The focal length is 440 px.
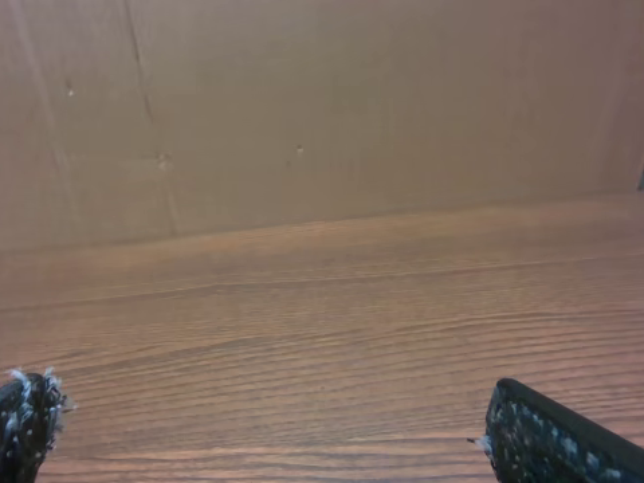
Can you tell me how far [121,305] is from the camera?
1.547ft

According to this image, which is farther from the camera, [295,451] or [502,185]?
[502,185]

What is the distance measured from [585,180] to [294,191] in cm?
41.7

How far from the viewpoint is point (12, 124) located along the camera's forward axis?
0.550m

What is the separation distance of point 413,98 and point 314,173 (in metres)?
0.164

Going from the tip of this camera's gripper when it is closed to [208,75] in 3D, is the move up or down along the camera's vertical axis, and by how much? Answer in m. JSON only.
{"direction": "up", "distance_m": 0.249}

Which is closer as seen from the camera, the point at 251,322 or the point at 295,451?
the point at 295,451

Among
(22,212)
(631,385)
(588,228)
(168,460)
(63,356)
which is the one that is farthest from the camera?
(22,212)

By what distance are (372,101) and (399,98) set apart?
0.035 meters

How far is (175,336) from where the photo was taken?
41.5cm

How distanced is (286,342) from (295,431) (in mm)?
99

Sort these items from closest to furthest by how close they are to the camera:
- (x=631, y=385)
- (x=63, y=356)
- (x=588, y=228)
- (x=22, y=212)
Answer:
(x=631, y=385) → (x=63, y=356) → (x=588, y=228) → (x=22, y=212)

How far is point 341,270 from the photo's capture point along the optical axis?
512 mm

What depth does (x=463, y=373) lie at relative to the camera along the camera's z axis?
1.162 feet

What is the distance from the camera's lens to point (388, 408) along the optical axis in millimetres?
325

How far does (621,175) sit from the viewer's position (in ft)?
2.169

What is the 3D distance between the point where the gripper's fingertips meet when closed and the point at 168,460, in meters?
0.248

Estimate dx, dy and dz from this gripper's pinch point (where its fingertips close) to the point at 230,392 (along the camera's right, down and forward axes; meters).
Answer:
(-0.065, 0.088, 0.252)

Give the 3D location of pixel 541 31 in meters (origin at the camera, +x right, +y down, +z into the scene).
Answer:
(0.270, -0.261, 0.566)

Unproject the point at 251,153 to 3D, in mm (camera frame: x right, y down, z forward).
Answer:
(-99, -122, 598)

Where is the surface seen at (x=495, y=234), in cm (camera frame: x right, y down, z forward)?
(21.5, -0.9, 56.8)

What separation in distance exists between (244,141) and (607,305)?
1.466 feet

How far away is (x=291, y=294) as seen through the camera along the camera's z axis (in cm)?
47.1

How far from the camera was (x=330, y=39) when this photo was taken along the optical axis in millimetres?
546

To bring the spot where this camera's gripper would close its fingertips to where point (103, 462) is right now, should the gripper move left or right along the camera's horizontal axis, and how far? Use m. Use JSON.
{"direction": "left", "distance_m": 0.143}

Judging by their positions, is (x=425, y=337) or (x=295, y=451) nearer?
(x=295, y=451)

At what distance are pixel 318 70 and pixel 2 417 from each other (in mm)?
553
